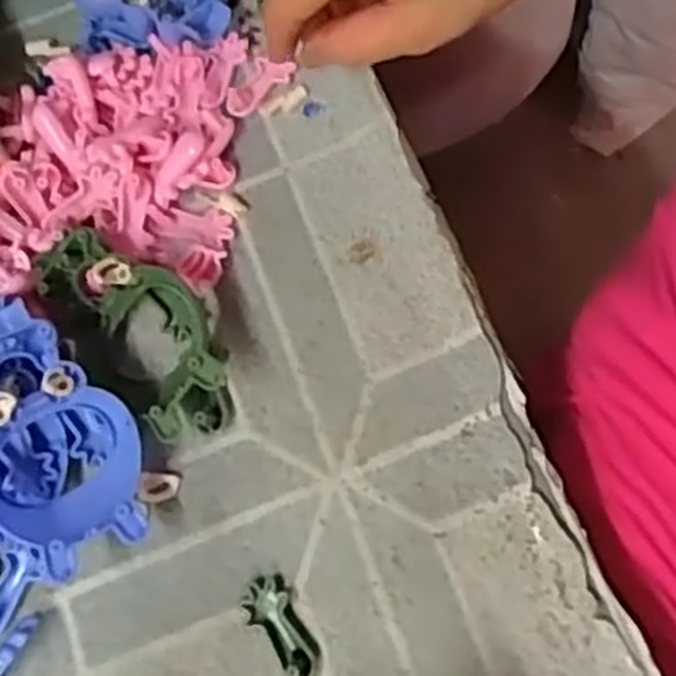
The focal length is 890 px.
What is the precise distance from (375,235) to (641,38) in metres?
0.664

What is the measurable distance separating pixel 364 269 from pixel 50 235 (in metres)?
0.137

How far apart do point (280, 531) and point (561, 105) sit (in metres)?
0.804

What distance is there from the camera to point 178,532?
14.84 inches

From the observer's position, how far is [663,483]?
388 mm

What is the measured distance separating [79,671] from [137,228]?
177 millimetres

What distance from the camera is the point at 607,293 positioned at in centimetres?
42.8

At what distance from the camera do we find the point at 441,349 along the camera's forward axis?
375 mm

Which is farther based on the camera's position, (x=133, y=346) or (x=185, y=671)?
(x=133, y=346)

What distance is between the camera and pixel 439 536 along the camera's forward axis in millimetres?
360

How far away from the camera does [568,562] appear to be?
348 mm

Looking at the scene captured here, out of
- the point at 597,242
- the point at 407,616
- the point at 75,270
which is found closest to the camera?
the point at 407,616

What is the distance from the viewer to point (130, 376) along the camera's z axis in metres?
0.389

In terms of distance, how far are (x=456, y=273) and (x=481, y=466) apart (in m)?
0.078

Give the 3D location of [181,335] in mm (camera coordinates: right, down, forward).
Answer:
(-68, -2, 395)

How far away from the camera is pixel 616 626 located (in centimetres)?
33.9

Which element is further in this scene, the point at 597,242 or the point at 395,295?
the point at 597,242

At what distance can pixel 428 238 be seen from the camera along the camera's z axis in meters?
0.382

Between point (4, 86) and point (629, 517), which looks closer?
point (629, 517)

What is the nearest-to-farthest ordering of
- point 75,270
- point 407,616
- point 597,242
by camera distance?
point 407,616 → point 75,270 → point 597,242

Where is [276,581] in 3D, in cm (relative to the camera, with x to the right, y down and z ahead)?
(-2.4, 9.3, 36.7)

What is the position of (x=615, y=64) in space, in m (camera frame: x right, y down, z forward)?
(0.311, -0.305, 0.960)

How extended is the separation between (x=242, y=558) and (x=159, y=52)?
0.230m
